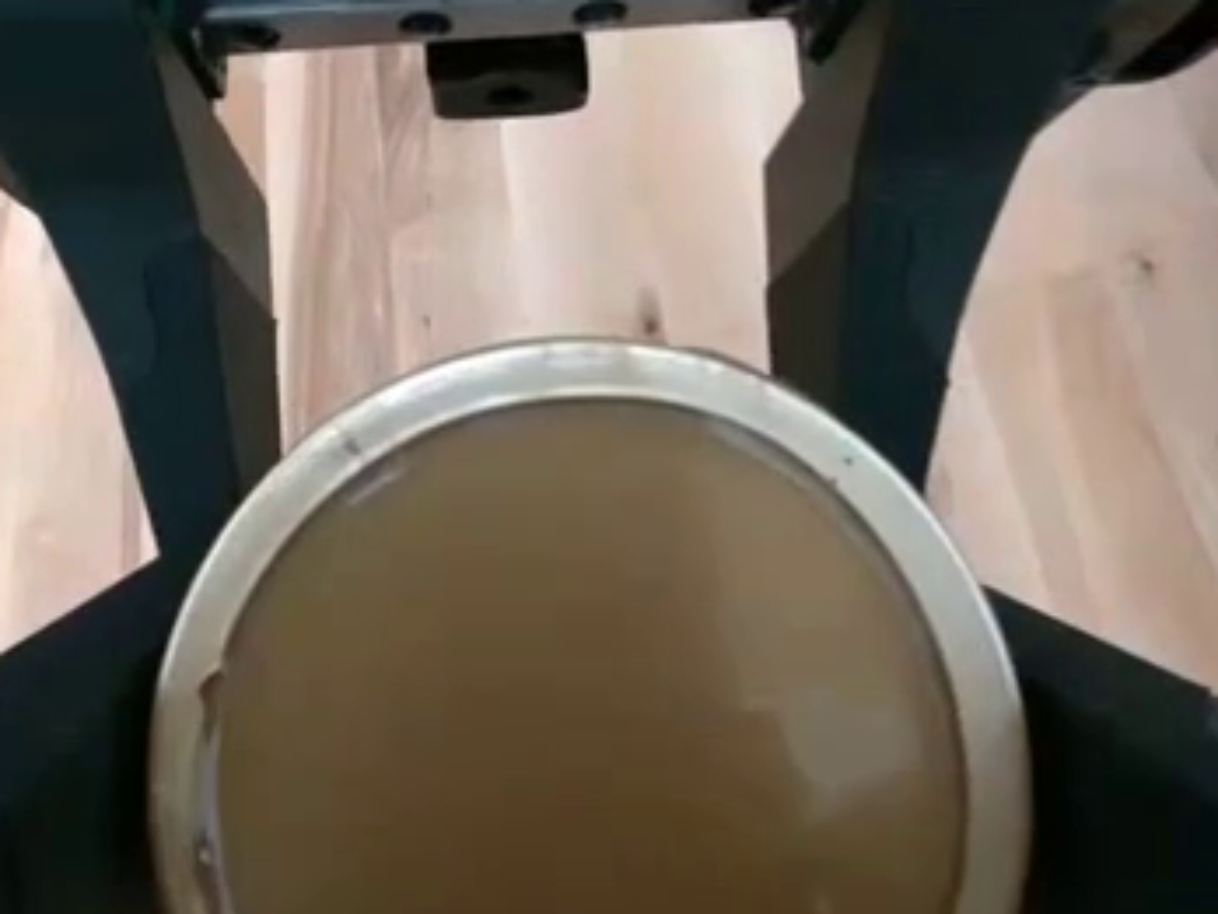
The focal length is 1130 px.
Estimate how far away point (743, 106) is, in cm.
39.9
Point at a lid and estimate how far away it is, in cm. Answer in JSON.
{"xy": [589, 758], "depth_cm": 7.2}
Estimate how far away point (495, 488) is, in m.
0.07
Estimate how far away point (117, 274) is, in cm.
11.1
